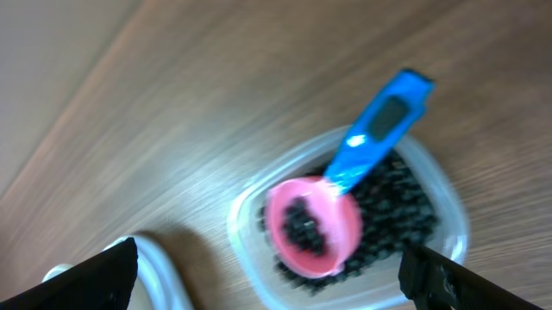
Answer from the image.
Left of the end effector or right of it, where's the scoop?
Right, as far as I can tell.
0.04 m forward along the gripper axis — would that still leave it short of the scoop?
yes
